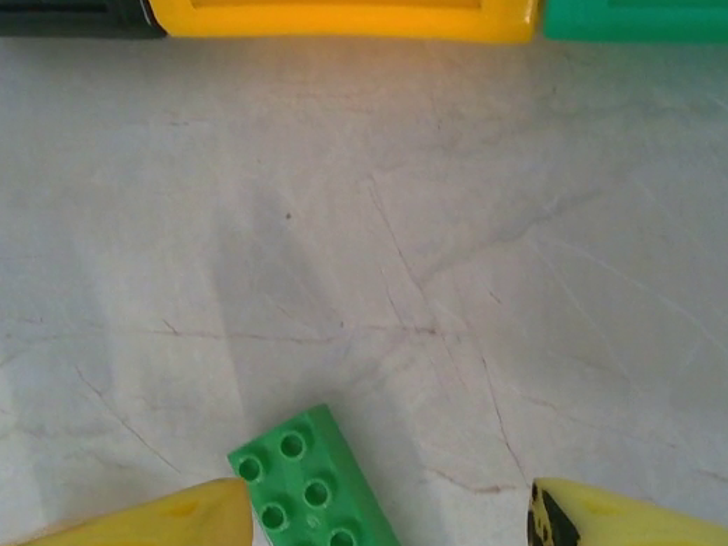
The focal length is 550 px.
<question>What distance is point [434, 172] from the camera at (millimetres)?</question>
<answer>The depth of point [434, 172] is 188mm.</answer>
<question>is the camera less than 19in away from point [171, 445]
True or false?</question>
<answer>True.</answer>
